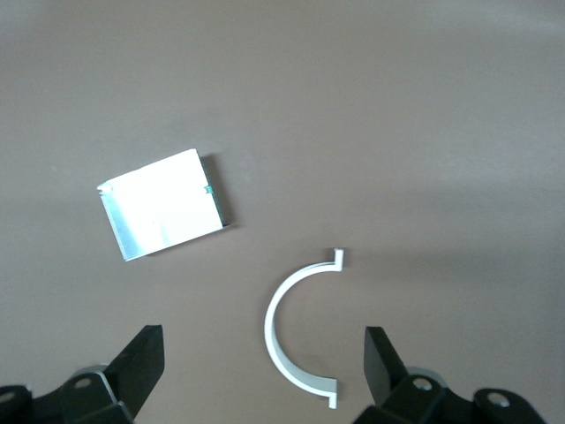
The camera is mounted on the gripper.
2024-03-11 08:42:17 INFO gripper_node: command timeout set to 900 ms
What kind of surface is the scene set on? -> It is a plain, smooth, grey-brown surface.
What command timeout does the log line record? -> 900 ms
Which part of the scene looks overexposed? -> The top of the rectangular object
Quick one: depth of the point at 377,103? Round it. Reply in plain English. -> From the lens, the point at 377,103 is about 41 centimeters away.
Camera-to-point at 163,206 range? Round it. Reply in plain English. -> Along the camera's viewing axis, the point at 163,206 is 40 centimeters out.
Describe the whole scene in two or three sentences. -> A white, box-like rectangular object and a white C-shaped curved piece with small end tabs lie apart on a plain surface. Two black gripper fingers reach in from the bottom corners of the view.
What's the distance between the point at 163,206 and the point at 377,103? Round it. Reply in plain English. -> The straight-line distance between the point at 163,206 and the point at 377,103 is 28 centimeters.
